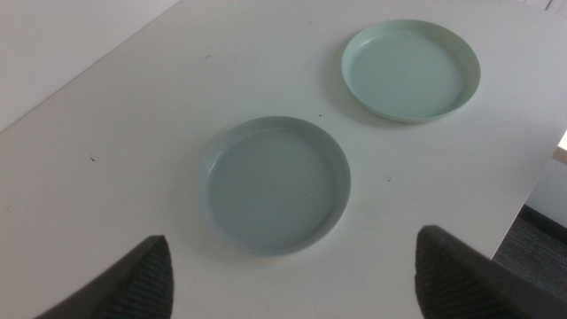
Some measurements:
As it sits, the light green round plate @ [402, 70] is 0.016 meters tall.
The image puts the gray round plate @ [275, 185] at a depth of 0.499 meters.
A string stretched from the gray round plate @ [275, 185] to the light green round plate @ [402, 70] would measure 0.265 meters.
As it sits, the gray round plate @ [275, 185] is 0.017 meters tall.
